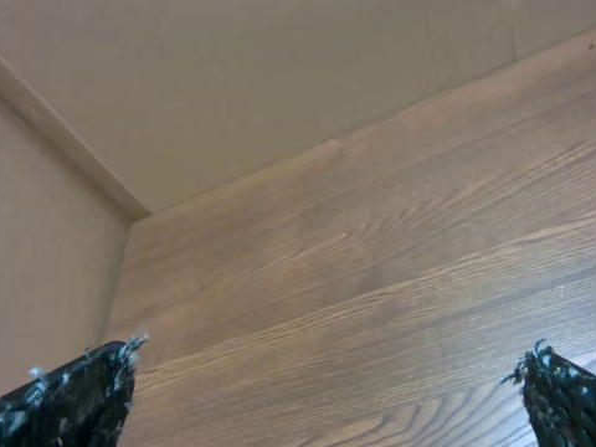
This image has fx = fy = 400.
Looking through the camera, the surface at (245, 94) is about 75 centimetres away.
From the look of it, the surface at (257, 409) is 52 centimetres from the camera.
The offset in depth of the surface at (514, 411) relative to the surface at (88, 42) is -27 centimetres.
